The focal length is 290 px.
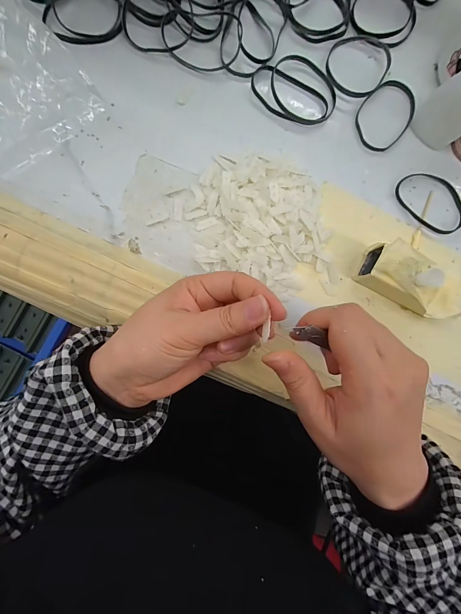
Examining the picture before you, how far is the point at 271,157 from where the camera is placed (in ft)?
0.87

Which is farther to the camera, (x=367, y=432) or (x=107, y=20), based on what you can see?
(x=107, y=20)

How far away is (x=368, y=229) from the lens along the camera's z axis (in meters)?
0.27

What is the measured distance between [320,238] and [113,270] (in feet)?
0.59

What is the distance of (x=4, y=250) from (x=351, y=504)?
13.07 inches

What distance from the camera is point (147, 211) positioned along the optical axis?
0.26 m

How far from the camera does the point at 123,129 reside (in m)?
0.26

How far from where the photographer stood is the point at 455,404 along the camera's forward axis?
27.2 cm

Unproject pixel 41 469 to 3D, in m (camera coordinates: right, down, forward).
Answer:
(-0.134, 0.116, 0.209)

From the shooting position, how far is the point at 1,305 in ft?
1.70

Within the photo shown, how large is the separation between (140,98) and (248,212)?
143 mm

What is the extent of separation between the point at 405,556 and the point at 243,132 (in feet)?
1.08

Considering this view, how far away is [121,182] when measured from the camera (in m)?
0.26

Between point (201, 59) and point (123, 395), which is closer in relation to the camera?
point (123, 395)

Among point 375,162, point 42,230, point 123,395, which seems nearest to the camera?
point 123,395

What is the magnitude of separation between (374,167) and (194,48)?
194mm

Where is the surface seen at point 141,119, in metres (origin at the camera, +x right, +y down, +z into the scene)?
(-0.079, -0.167, 0.263)

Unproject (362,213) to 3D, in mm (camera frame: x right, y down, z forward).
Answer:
(122, -87, 272)

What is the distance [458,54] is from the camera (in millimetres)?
251

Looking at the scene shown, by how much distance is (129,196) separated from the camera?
0.26 m

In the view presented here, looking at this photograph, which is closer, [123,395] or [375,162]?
[123,395]

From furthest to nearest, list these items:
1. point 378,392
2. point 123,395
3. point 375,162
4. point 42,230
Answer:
1. point 375,162
2. point 42,230
3. point 123,395
4. point 378,392

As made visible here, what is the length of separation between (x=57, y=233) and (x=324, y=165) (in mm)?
243
